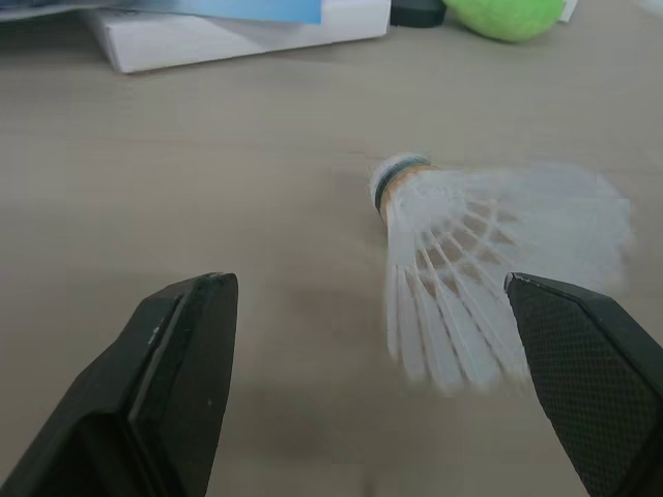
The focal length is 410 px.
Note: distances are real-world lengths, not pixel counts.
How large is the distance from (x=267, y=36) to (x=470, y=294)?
18.4 centimetres

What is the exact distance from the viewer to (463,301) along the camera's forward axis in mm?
127

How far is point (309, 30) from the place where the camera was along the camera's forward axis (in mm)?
238

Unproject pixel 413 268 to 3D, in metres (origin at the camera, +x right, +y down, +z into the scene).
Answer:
(0.026, 0.006, 0.136)

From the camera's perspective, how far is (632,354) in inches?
2.41

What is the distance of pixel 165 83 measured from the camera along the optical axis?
7.85 inches

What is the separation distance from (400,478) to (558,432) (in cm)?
3.2

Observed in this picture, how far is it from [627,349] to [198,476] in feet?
0.237

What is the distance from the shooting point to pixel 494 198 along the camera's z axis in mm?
156

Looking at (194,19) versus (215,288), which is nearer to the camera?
(215,288)

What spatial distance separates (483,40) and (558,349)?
0.274 meters

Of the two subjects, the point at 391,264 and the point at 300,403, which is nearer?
the point at 300,403

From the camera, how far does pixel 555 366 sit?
79mm

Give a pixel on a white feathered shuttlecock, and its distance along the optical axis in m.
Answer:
[460, 274], 0.135 m

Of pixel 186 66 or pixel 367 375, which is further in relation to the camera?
pixel 186 66

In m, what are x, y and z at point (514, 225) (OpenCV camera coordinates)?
(0.067, -0.009, 0.151)

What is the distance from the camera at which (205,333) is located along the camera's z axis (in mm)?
72

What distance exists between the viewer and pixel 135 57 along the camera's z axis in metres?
0.200
